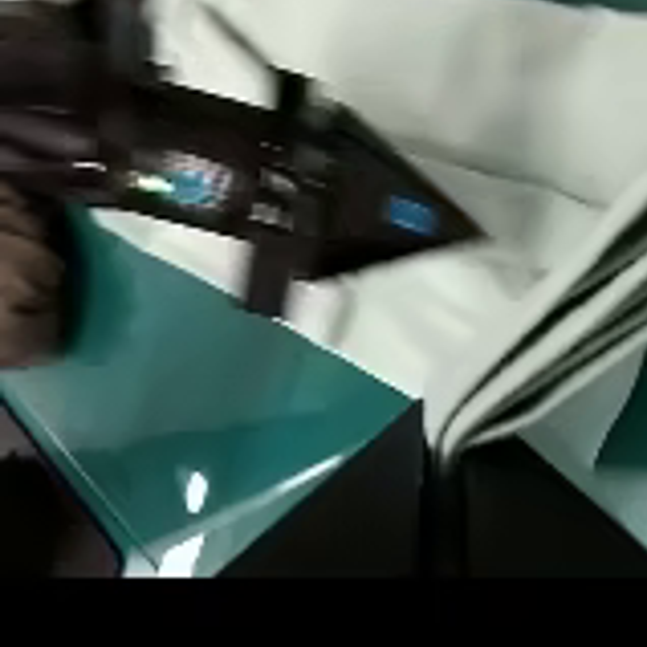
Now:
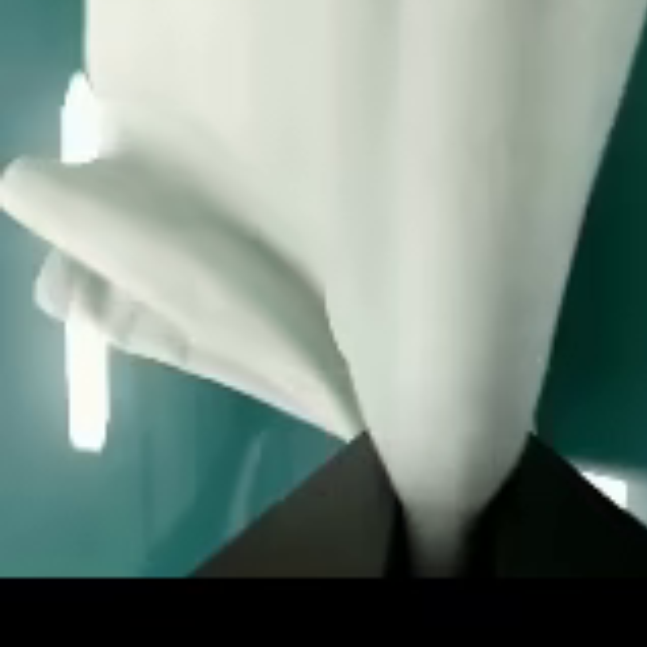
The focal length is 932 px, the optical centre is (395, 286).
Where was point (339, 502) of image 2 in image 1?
on the gripper
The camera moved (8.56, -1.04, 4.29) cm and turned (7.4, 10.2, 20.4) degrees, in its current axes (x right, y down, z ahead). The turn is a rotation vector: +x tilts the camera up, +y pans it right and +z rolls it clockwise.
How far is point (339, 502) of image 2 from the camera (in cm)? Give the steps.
Match in image 1: it moves with the camera, so can't triangulate
Estimated depth ≈ 12.3 cm
